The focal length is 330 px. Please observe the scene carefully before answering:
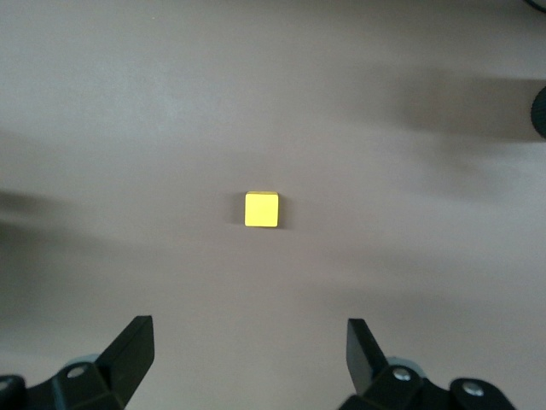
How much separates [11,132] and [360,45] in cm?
58.2

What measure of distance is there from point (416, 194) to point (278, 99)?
0.269m

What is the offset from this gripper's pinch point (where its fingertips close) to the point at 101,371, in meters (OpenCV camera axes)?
(-0.050, -0.002, -0.050)

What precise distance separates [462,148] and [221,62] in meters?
0.405

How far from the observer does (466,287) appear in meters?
0.552

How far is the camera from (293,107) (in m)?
0.521

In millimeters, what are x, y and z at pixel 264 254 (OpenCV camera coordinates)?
(-17, 80, 555)

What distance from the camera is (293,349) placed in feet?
1.895

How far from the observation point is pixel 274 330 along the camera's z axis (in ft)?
1.883

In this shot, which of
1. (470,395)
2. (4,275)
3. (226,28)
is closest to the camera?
(470,395)

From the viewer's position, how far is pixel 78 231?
560 mm

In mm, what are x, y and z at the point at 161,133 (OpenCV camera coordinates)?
(-184, -117, 533)

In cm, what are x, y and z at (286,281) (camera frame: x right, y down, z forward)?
(1.9, 12.7, 56.1)

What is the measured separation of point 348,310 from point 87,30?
24.47 inches

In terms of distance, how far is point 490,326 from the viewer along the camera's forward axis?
22.05 inches

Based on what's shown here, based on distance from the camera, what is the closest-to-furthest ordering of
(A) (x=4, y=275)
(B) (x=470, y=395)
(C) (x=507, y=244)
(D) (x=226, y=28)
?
(B) (x=470, y=395), (D) (x=226, y=28), (C) (x=507, y=244), (A) (x=4, y=275)

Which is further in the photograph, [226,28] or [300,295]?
[300,295]

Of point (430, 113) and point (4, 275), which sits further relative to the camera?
point (4, 275)

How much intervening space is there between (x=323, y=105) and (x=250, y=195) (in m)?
0.183

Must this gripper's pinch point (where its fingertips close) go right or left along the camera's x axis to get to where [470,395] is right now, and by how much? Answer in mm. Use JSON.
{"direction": "right", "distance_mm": 66}

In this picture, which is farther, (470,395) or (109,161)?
(109,161)

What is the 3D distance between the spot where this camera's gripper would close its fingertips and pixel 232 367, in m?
0.484

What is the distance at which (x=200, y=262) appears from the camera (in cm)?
56.1

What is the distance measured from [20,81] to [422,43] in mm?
639

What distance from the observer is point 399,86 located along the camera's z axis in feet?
1.676

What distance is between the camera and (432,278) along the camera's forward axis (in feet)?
1.810

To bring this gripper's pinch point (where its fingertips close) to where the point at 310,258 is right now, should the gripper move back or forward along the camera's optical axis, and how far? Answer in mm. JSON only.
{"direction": "forward", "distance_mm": 390}
